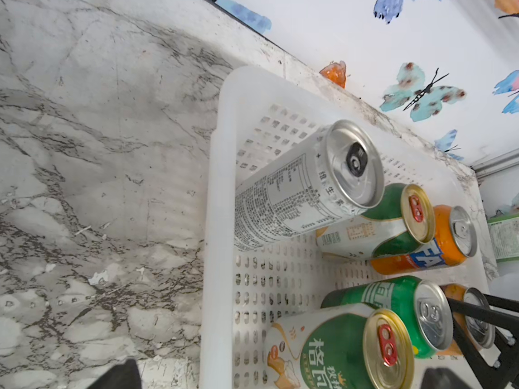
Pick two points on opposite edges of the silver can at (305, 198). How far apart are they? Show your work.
Actual size ≈ 5.1 cm
Endpoints: (287, 151), (317, 227)
Size in pixels = √((317 - 287)² + (227 - 151)²) = 82 px
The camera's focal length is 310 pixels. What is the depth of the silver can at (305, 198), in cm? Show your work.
Distance = focal length × actual size / size in pixels = 310 × 5.1 / 82 = 19.3 cm
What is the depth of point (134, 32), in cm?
28.7
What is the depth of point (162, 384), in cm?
22.6
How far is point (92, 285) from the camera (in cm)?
21.6
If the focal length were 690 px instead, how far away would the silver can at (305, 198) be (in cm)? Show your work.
Distance = focal length × actual size / size in pixels = 690 × 5.1 / 82 = 42.9 cm
